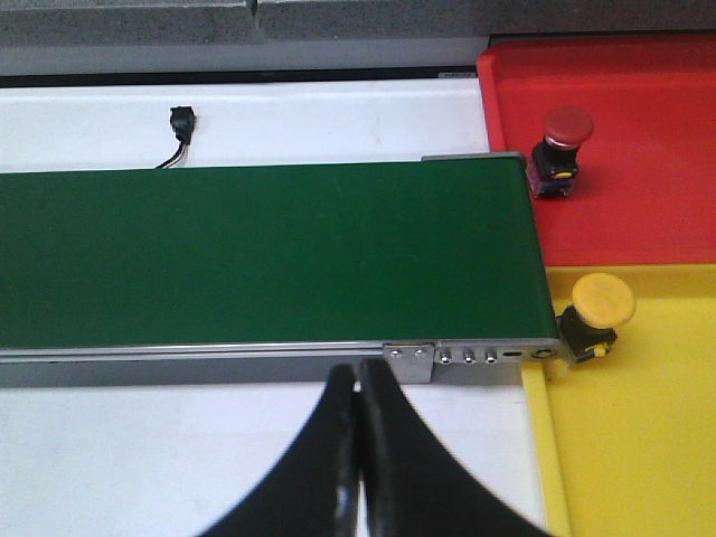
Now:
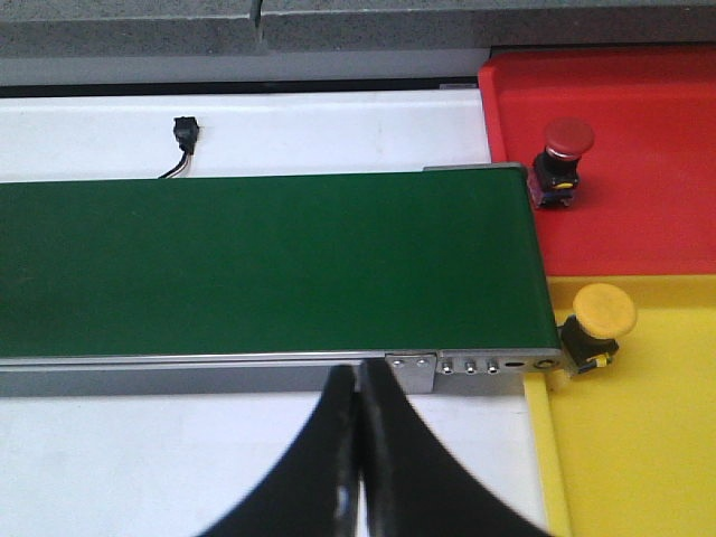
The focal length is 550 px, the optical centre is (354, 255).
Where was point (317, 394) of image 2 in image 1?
[315, 388]
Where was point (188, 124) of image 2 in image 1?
[185, 114]
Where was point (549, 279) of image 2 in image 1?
[548, 269]
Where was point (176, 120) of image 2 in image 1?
[172, 110]
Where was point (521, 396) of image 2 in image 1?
[519, 386]
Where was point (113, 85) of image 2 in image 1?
[109, 75]
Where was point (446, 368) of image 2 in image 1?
[444, 358]
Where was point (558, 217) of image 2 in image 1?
[557, 207]
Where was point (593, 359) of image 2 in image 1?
[591, 349]
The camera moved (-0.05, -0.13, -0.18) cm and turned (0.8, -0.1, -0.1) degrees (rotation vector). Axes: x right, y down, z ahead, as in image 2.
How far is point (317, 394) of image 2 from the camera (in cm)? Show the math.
Match in image 1: (315, 388)
Lens distortion: small
Without the rotation = (315, 388) rotated by (-0.8, 0.1, 0.1) degrees = (316, 396)
Parallax in y = 396 − 394 = 2 px, too small to triangulate
Estimated depth ≈ 40.7 cm
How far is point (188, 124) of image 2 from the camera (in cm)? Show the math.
Match in image 1: (185, 114)
Lens distortion: small
Without the rotation = (185, 114) rotated by (-0.8, 0.1, 0.1) degrees = (187, 122)
Parallax in y = 122 − 124 = -2 px, too small to triangulate
Estimated depth ≈ 54.6 cm
